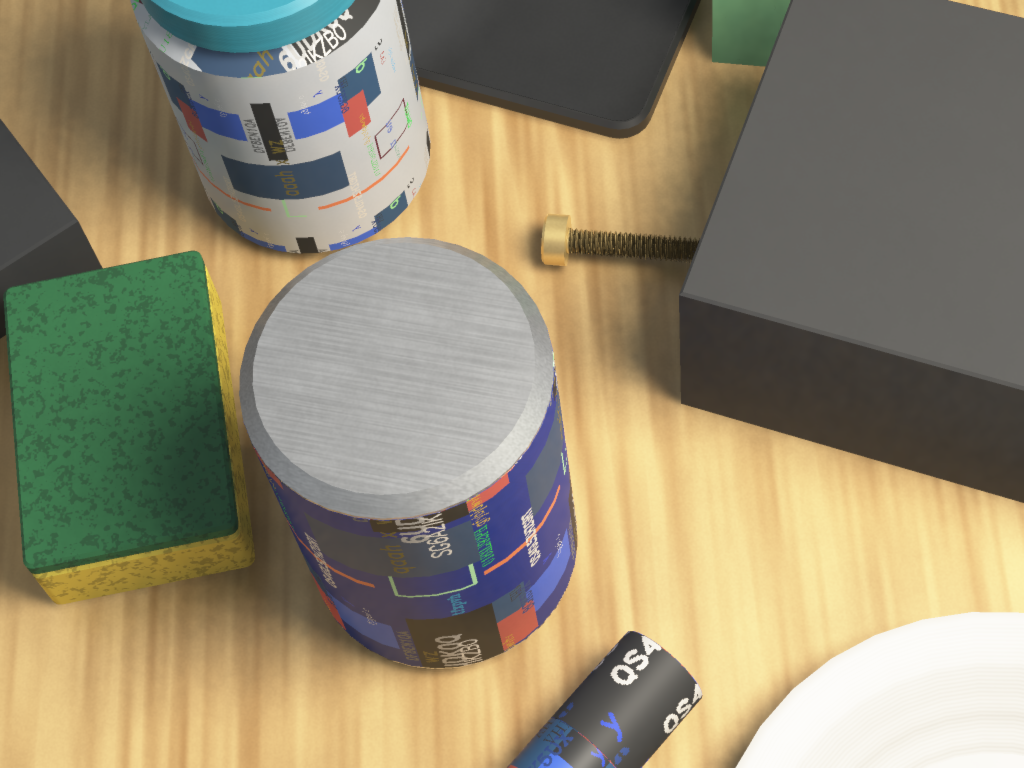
Please tell me the depth of the sponge at column 125, row 429 as seen from the camera. A rough figure will do. Write numbers in words.
Answer: five hundred fifty-five millimetres
From where this photo was taken, how far away is the can at column 416, row 447? A rough figure will do. Write numbers in words.
Answer: four hundred fifty-five millimetres
camera to the bolt at column 606, row 243 distance pls
A rough figure will do. Write numbers in words.
Answer: five hundred ninety-two millimetres
What's the depth to pixel column 81, row 265? A rough figure will do. Write numbers in words.
Answer: six hundred four millimetres
what is distance of pixel column 176, row 460 to the camera
A rough figure will do. Write numbers in words.
Answer: five hundred forty-nine millimetres
What's the z-distance of pixel column 750, row 70 from the camera? A rough figure will do. Write numbers in words.
Answer: six hundred twenty-nine millimetres
Need depth of pixel column 222, row 534 from the camera. A rough figure will do. Write numbers in words.
Answer: five hundred forty-two millimetres
Quick one: depth of pixel column 995, row 70? A rough figure will do. Write numbers in words.
Answer: five hundred forty-four millimetres
